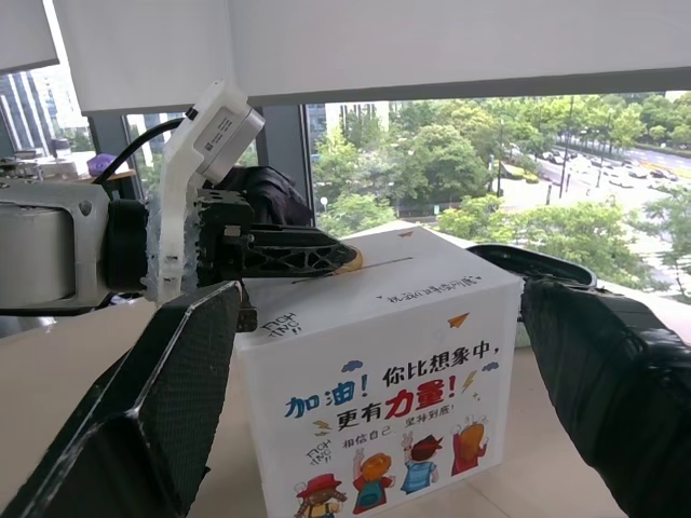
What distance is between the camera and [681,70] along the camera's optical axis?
0.557 m

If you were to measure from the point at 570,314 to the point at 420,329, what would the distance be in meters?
0.142

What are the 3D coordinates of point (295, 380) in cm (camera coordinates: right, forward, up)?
(-2.1, 20.5, -5.9)

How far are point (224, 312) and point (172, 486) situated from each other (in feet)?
0.114

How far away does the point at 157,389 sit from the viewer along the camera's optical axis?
6.1cm

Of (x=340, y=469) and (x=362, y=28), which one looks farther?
(x=362, y=28)

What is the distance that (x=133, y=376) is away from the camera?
0.062 metres

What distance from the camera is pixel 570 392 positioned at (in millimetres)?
78

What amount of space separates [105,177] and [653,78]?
0.689 meters

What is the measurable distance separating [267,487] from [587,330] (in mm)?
197

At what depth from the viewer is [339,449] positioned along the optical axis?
0.224m

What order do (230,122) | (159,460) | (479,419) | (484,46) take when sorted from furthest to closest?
(484,46)
(479,419)
(230,122)
(159,460)

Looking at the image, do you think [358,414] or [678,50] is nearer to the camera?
[358,414]

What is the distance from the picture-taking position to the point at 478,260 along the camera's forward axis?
0.261 meters

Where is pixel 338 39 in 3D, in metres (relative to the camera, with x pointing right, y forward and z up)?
(-0.002, 0.825, 0.430)

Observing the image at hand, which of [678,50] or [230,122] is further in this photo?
[678,50]

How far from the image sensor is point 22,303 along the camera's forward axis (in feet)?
0.586

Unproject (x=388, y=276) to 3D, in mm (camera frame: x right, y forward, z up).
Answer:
(29, 250, -11)

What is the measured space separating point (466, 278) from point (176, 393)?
0.657 feet

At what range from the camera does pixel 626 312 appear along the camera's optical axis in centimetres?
7.3

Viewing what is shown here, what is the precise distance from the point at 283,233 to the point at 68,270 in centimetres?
10.5

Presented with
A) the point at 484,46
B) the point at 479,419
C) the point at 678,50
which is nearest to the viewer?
the point at 479,419

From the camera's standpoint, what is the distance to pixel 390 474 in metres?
0.240
